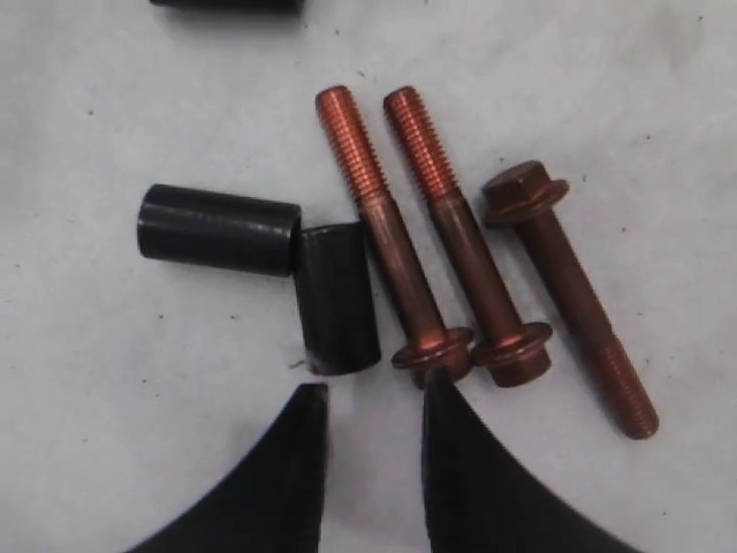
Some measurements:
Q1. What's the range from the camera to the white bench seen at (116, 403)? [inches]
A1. Around 5.8 inches

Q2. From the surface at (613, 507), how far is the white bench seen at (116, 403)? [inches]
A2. Around 5.4 inches

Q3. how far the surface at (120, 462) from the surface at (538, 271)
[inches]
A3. Around 4.7 inches

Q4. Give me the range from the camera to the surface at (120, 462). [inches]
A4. Around 5.9 inches

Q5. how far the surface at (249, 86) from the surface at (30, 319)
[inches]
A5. Around 3.2 inches

